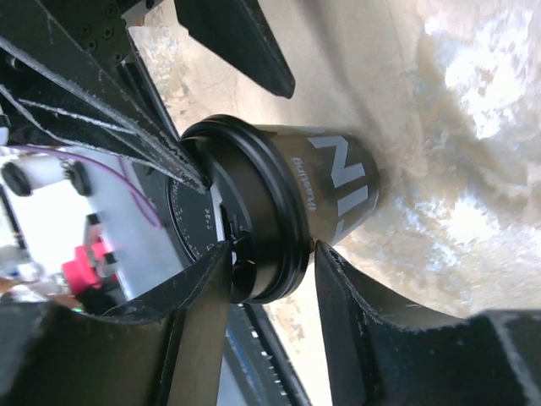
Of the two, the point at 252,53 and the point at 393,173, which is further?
the point at 393,173

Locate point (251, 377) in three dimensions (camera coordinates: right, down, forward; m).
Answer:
(-0.032, 0.213, 0.416)

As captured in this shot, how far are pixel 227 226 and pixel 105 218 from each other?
2.382 ft

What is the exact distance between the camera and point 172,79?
357 millimetres

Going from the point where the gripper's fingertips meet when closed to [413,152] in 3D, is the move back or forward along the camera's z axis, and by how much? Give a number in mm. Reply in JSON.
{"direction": "forward", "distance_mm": 31}

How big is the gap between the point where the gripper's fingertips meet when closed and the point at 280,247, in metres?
0.01

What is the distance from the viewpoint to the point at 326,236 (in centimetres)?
15.5

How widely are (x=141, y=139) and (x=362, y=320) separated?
0.353 ft

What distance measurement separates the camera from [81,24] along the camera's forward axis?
0.456ft

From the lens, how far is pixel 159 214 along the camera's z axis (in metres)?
0.49

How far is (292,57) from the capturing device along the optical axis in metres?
0.23

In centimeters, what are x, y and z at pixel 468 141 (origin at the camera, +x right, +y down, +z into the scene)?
(9.2, -3.2, 15.8)

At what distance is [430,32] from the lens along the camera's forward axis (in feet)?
0.51

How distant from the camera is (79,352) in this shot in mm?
42

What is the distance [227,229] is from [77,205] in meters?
1.06

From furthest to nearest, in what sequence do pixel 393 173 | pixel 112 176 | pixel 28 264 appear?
pixel 28 264 > pixel 112 176 > pixel 393 173

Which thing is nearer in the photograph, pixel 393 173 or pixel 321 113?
pixel 393 173

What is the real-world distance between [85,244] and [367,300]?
1.03 m

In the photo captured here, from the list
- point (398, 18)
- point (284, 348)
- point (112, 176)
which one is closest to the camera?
point (398, 18)

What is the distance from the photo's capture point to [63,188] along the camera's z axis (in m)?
1.12

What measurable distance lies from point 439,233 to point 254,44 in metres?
0.14

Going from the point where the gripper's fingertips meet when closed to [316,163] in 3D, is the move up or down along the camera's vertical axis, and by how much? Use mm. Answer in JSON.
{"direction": "up", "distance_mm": 38}

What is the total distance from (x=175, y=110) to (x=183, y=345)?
1.121ft

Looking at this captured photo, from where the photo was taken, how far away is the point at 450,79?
15.6 centimetres

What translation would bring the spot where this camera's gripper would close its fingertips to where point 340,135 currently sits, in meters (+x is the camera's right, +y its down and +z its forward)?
(0.037, -0.058, 0.037)

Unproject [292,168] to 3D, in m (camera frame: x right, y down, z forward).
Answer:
(0.006, -0.017, 0.141)

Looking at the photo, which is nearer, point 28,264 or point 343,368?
point 343,368
